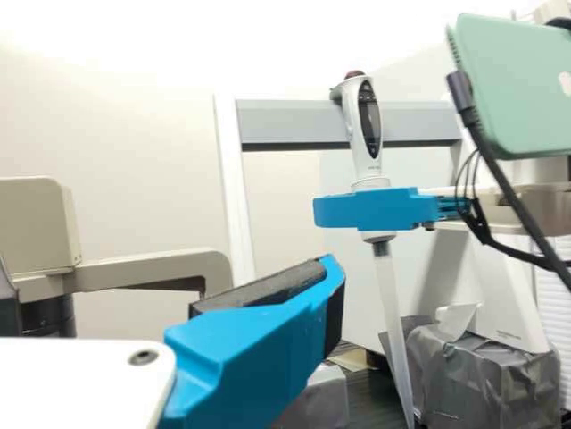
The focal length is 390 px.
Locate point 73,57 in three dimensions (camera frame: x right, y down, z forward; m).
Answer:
(-0.464, -0.345, 0.862)

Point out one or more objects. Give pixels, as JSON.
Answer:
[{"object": "red top button", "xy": [354, 74]}]

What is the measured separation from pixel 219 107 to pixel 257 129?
1.65 inches

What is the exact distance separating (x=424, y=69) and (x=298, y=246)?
590 millimetres

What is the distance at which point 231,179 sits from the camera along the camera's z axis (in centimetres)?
35.7

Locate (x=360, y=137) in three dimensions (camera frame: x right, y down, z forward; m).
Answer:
(0.072, -0.074, 0.372)

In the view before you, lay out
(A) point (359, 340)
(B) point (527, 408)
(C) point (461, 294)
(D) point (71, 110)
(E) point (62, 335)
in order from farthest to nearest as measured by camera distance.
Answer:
(D) point (71, 110) > (A) point (359, 340) > (C) point (461, 294) > (B) point (527, 408) > (E) point (62, 335)

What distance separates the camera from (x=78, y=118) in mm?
857

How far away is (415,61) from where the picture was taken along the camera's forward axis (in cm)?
52.8

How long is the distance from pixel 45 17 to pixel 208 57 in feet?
1.151

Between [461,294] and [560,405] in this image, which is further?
[461,294]

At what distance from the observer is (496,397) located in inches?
14.37

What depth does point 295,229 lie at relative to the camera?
101.7 centimetres

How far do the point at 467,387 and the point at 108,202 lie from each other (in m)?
0.764

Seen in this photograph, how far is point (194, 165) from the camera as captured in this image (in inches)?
35.96

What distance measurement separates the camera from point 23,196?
27.6cm

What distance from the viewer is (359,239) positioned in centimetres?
64.0

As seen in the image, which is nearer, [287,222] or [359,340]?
[359,340]
